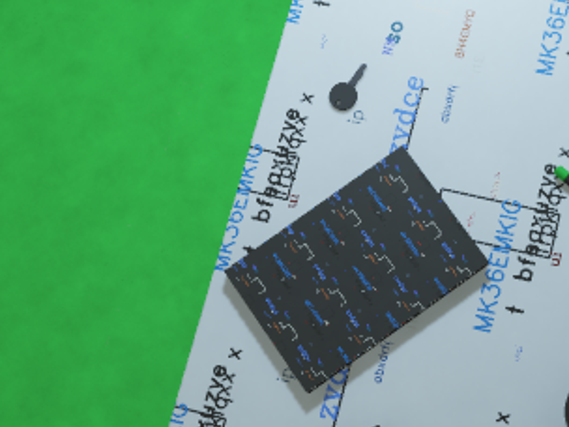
1. Using depth, how far is the book located at (356, 268) from the spot at (495, 173) in millimeters? Answer in JSON.
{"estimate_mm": 157}
2. how far away is the spot at (203, 283) from the spot at (264, 328)
I need it in millimeters. Answer in JSON.
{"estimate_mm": 798}
3. How far is the book located at (356, 268) from where the picture was taken in millimeters? Answer in JSON.
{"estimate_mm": 974}
